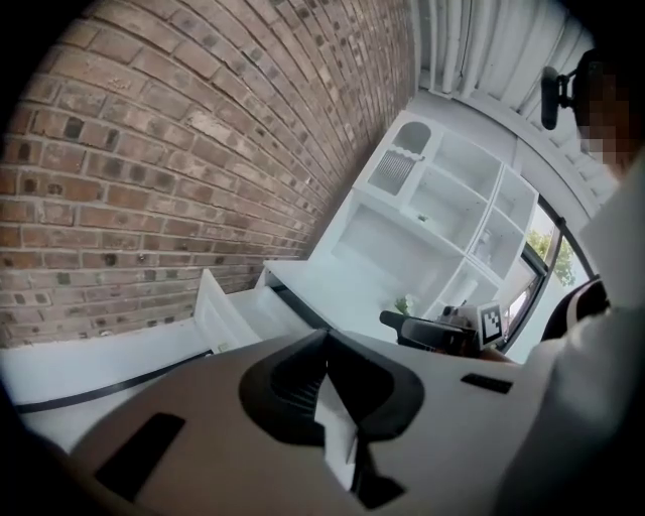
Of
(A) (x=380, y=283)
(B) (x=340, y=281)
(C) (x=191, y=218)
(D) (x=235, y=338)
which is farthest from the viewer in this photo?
(A) (x=380, y=283)

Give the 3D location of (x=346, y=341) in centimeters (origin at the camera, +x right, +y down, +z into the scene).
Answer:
(1.4, 5.3, 9.0)

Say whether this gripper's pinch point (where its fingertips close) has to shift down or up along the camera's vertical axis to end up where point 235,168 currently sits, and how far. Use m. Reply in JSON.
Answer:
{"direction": "up", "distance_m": 0.333}

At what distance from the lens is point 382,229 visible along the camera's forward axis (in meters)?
1.01

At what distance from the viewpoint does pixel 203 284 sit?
1.233 ft

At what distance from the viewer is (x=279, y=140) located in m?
0.45

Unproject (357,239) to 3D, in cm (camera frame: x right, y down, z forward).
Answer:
(23.5, -13.6, 108.2)

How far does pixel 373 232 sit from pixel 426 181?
1.593 ft

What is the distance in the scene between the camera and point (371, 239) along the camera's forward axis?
1.05m

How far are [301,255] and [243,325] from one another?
2.723 ft

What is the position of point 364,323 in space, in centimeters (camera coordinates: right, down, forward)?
(16.4, 27.0, 59.2)

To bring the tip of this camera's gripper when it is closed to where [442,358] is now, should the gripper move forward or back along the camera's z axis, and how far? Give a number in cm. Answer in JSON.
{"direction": "back", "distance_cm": 5.4}

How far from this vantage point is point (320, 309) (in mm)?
510

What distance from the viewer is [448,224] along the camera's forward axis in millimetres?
813

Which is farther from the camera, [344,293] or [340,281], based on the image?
[340,281]

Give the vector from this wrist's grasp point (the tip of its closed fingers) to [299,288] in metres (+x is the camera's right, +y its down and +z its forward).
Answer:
(-0.102, 0.062, 0.450)

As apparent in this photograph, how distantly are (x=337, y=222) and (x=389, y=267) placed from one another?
47.5 cm

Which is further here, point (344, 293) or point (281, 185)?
point (344, 293)

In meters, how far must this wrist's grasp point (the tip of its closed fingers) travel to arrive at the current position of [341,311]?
0.50

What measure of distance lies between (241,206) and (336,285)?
22.99 inches

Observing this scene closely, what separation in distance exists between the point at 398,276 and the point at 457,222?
536mm

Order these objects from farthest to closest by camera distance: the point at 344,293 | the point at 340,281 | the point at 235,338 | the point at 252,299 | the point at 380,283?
the point at 380,283
the point at 340,281
the point at 344,293
the point at 252,299
the point at 235,338

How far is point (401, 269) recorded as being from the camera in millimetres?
965

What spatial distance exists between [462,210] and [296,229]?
106.0 centimetres

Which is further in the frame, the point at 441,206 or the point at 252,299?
the point at 441,206

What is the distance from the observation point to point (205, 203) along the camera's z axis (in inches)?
14.98

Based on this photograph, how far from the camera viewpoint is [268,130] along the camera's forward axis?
0.39 metres
